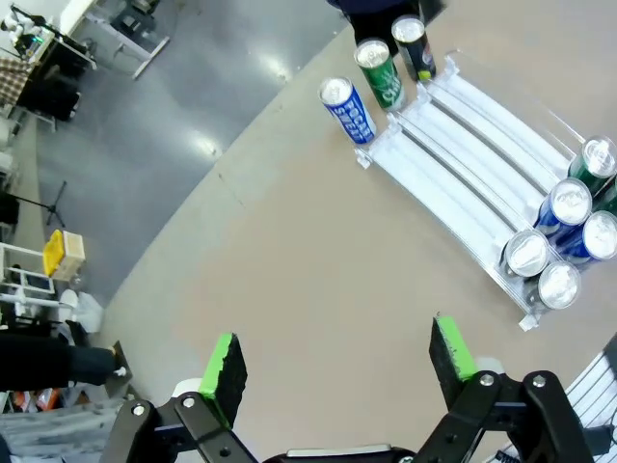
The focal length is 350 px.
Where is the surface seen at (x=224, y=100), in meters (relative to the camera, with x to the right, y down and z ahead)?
(-0.514, -0.839, 2.020)

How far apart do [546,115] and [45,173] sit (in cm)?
440.0

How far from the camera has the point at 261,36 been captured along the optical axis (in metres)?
2.022

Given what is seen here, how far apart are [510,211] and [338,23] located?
1796 millimetres

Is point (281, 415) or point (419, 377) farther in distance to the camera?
point (281, 415)

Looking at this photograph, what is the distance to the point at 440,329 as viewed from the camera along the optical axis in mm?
124

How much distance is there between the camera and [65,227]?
2649 mm

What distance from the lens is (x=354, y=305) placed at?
535 mm

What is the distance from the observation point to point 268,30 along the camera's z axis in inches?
79.07

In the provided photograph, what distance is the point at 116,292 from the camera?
2.108 meters

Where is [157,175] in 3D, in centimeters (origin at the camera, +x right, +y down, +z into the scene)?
(-98.9, -40.3, 215.0)

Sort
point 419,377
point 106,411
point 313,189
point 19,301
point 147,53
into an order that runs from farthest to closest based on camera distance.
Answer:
point 147,53 > point 19,301 > point 106,411 > point 313,189 > point 419,377

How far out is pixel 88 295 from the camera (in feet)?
7.187

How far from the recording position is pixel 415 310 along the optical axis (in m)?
0.493

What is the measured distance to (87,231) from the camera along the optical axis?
2.431m

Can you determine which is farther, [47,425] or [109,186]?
[109,186]

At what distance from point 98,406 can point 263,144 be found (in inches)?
65.97

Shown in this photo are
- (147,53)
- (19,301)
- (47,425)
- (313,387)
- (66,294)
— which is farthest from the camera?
(147,53)

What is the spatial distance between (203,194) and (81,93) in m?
2.801

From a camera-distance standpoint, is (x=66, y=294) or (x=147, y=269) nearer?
(x=147, y=269)

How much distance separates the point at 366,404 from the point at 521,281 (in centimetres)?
29.5

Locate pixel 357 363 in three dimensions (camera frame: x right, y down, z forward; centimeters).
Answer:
(7.8, 19.7, 51.4)

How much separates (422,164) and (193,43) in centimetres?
253.3
